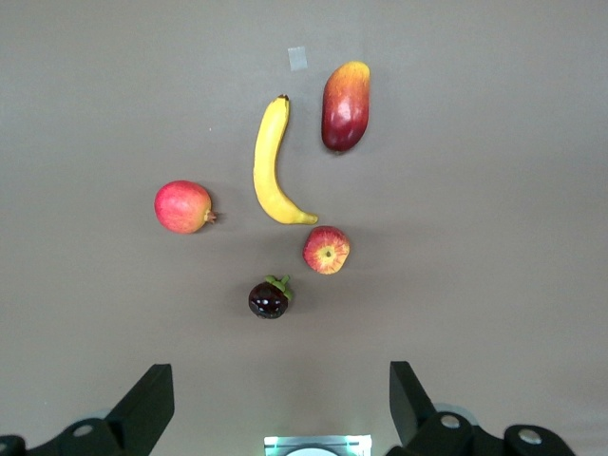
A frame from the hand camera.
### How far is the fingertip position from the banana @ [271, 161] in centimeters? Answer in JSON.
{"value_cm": 39.4}

